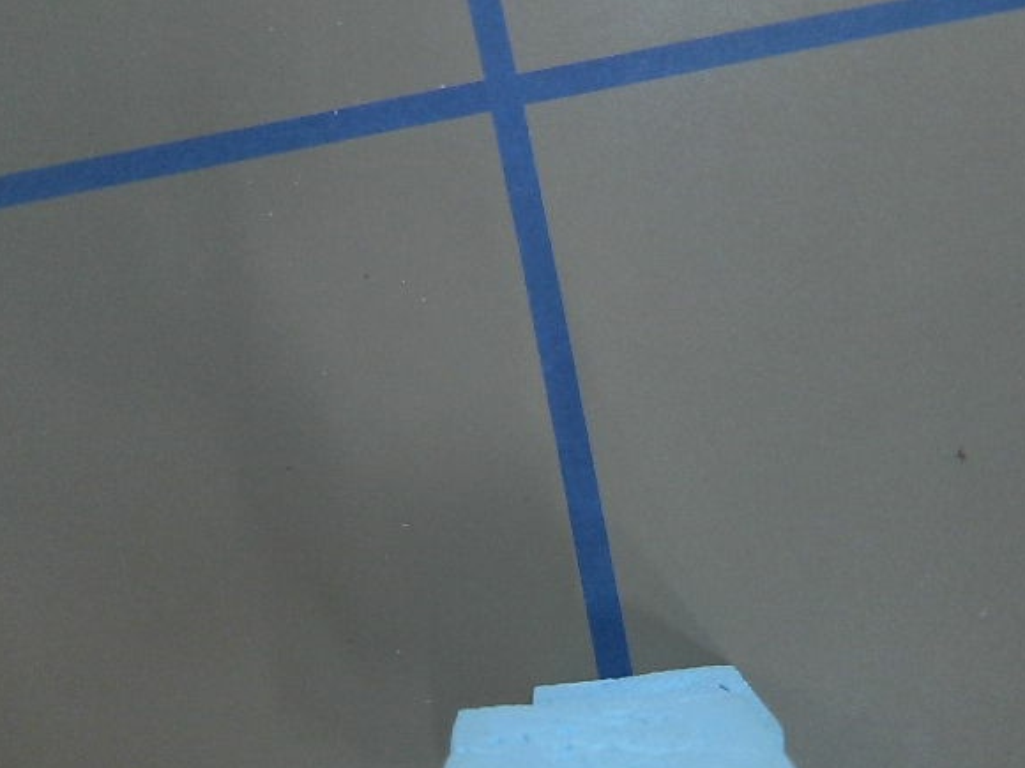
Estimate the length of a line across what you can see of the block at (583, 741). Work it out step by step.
Physical span ~ 6.1 cm
Edge pixels: (453, 741), (782, 741)
Span in the image = 782 - 453 = 329 px
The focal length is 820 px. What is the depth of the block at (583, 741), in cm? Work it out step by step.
Distance from the camera = focal length * physical span / span in the image = 820 * 6.1 / 329 = 15.2 cm
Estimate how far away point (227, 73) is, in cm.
25.4
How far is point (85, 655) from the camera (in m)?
0.243
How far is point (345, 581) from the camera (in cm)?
24.4
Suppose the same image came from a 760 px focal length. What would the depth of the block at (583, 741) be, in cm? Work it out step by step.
Distance from the camera = focal length * physical span / span in the image = 760 * 6.1 / 329 = 14.1 cm
